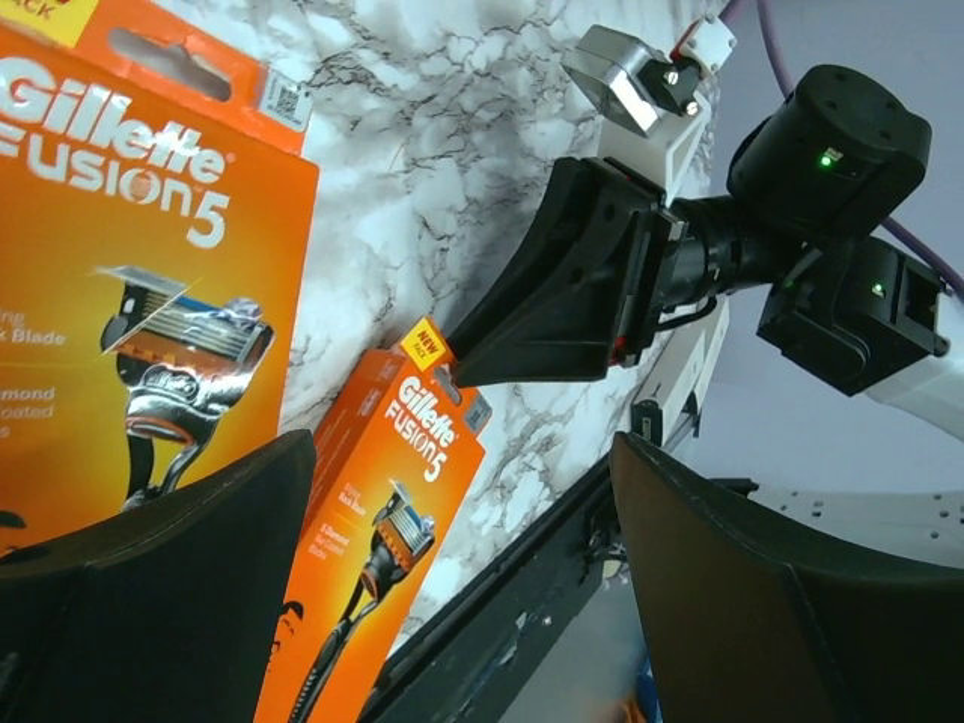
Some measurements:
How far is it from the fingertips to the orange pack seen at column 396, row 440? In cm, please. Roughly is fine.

13

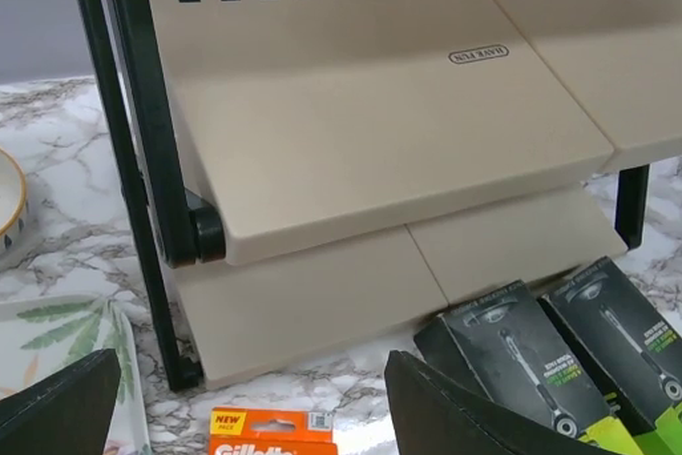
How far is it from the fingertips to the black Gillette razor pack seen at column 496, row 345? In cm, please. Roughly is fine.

34

